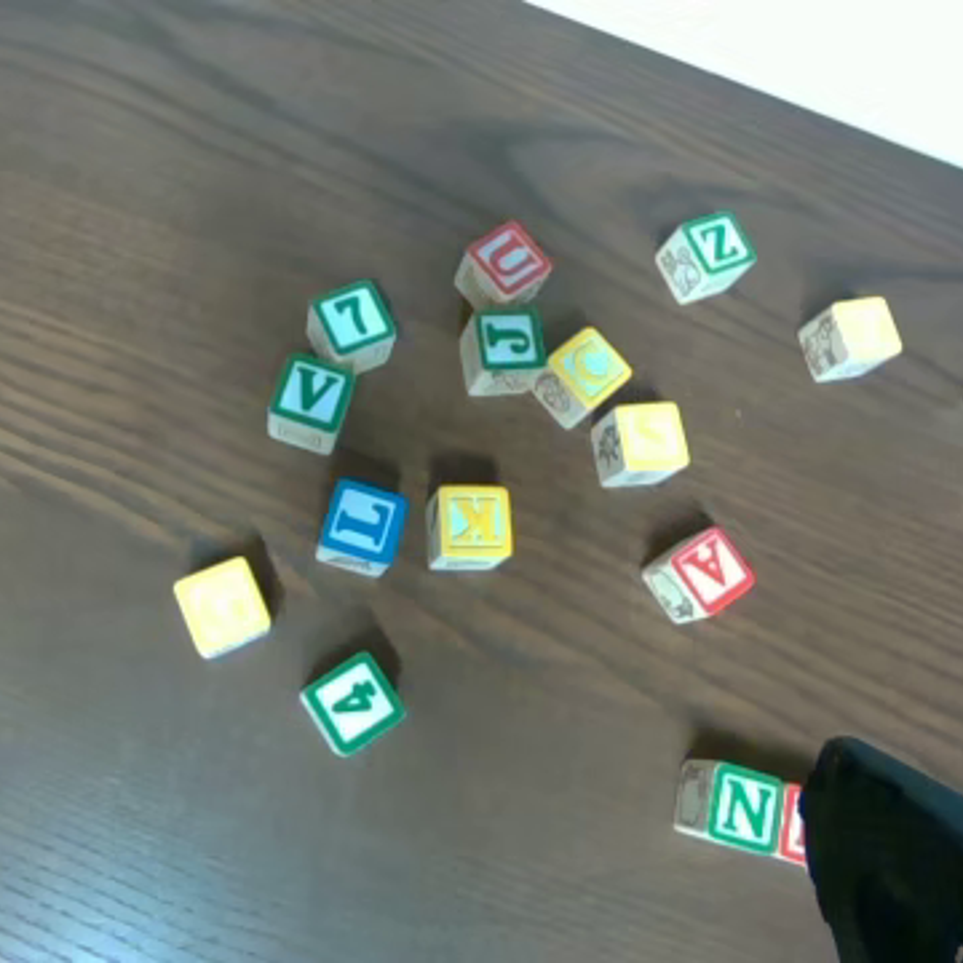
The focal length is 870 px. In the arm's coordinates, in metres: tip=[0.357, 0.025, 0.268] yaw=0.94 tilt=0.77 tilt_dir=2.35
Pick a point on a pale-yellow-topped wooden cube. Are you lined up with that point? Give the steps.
Pale-yellow-topped wooden cube: at (581, 375)
Where the gripper would land if it went straight down: (271, 762)
Error right in the image ≈ 0.129 m
Error up in the image ≈ 0.166 m
Image right, in the arm's axes = (cos(yaw), sin(yaw)) = (cos(0.94), sin(0.94)) = (0.590, 0.808)
Image up, in the arm's axes = (-sin(yaw), cos(yaw)) = (-0.808, 0.590)
Move = error right · image right + error up · image up = 0.129 · (0.590, 0.808) + 0.166 · (-0.808, 0.590) = (-0.058, 0.202) m
New position = tip + move = (0.357, 0.025) + (-0.058, 0.202) = (0.299, 0.227) m
Length of the move = √((-0.058)² + 0.202²) = 0.210 m
Lined up (within 0.02 m)? 0.210 ≥ 0.02, so no
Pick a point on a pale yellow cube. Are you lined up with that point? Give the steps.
Pale yellow cube: at (469, 520)
Where the gripper would land if it went straight down: (271, 762)
Error right in the image ≈ 0.076 m
Error up in the image ≈ 0.098 m
Image right, in the arm's axes = (cos(yaw), sin(yaw)) = (cos(0.94), sin(0.94)) = (0.590, 0.808)
Image up, in the arm's axes = (-sin(yaw), cos(yaw)) = (-0.808, 0.590)
Move = error right · image right + error up · image up = 0.076 · (0.590, 0.808) + 0.098 · (-0.808, 0.590) = (-0.034, 0.119) m
New position = tip + move = (0.357, 0.025) + (-0.034, 0.119) = (0.323, 0.144) m
Length of the move = √((-0.034)² + 0.119²) = 0.124 m
Lined up (within 0.02 m)? 0.124 ≥ 0.02, so no
